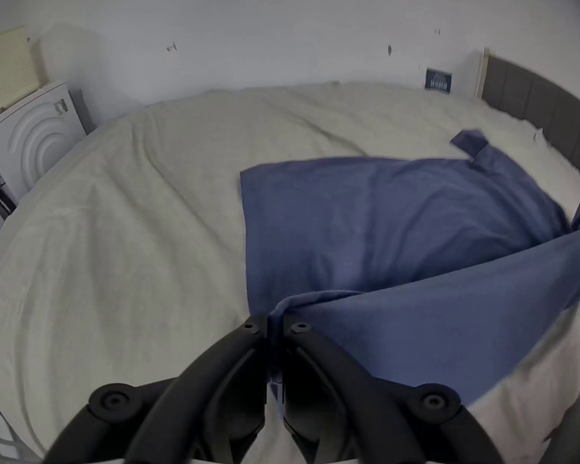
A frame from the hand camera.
Input: Work out how far the surface at column 170, row 216 is from the camera's viewpoint. [millimetres] Tell me briefly.
Output: About 256 millimetres.
Input: Depth reading at the surface at column 243, row 281, in millimetres? Tell me briefly.
Output: Close to 196 millimetres.
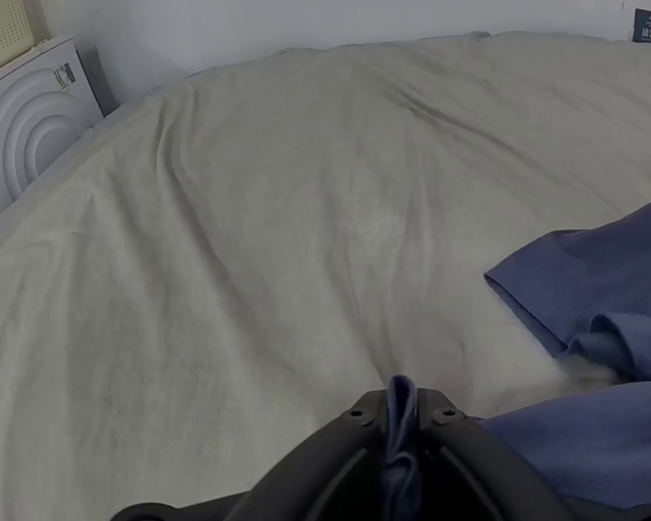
Input: Work out how far the surface at column 426, row 226 is from the camera's viewpoint. [millimetres] Tell me briefly.
Output: About 245 millimetres.
Input: Depth reading at the surface at column 493, row 36, in millimetres? Tell me briefly.
Output: Close to 636 millimetres.
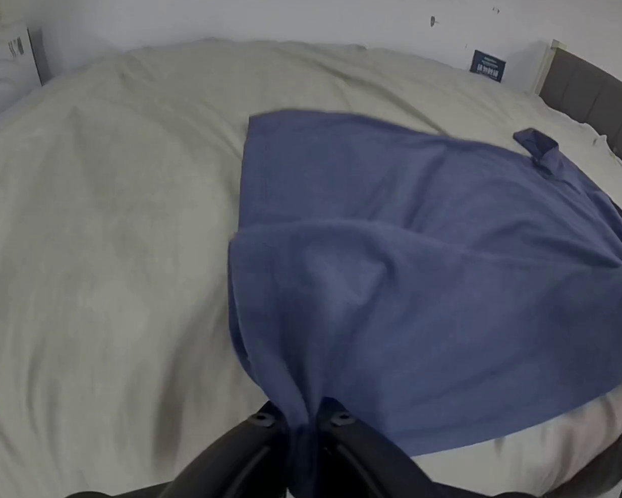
Input: Work out how far the surface at column 459, row 442 is from the camera's viewpoint. [millimetres] Tell me briefly.
Output: About 125 millimetres.
Input: Depth reading at the surface at column 240, row 365, in millimetres? Tell me briefly.
Output: Close to 134 millimetres.
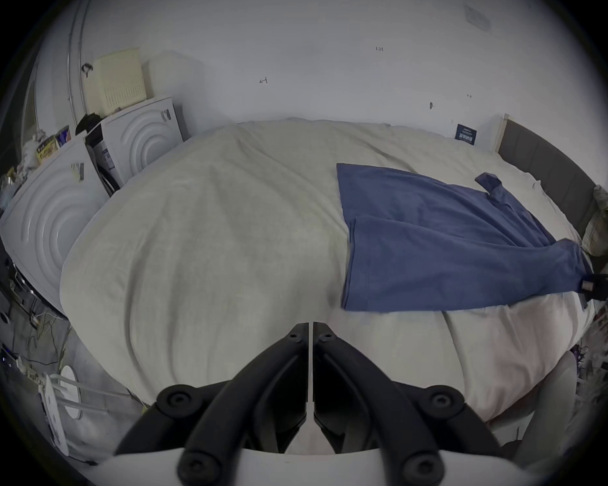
Input: Work out how far the surface at column 174, row 248 is from the camera's viewpoint. [millimetres] Tell me briefly.
Output: About 255 millimetres.
Input: Depth reading at the surface at column 345, row 276, in millimetres? Tell me briefly.
Output: Close to 214 millimetres.
